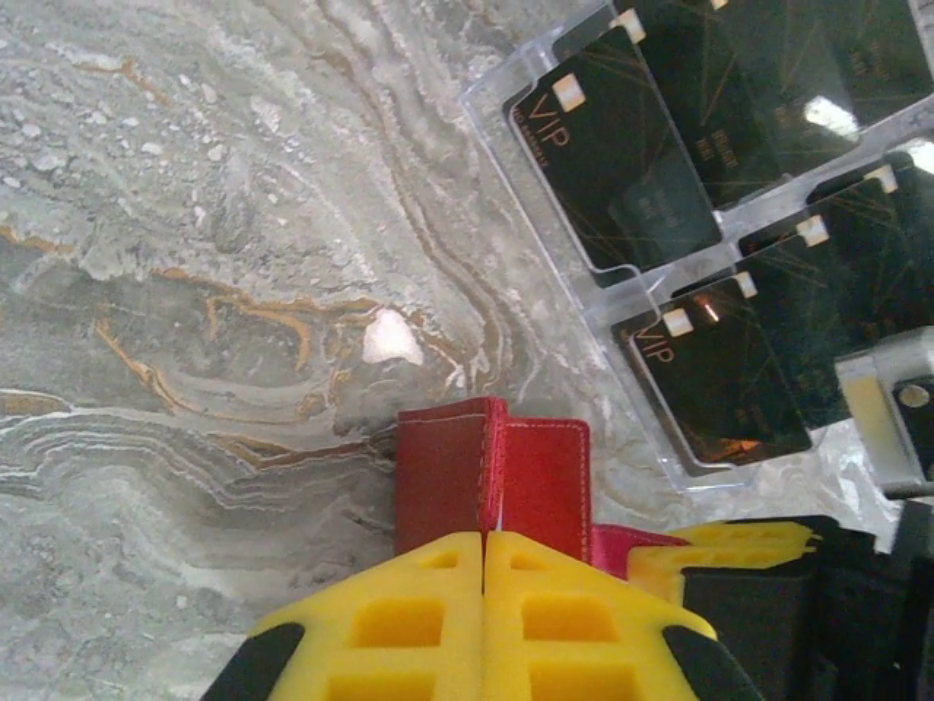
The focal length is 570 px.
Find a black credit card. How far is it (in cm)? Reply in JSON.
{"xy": [692, 62], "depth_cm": 20.2}
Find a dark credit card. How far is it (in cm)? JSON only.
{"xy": [708, 358], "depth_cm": 23.7}
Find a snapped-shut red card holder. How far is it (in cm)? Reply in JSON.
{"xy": [477, 468], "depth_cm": 11.4}
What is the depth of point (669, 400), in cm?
24.9
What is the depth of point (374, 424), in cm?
17.3
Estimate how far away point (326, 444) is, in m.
0.16
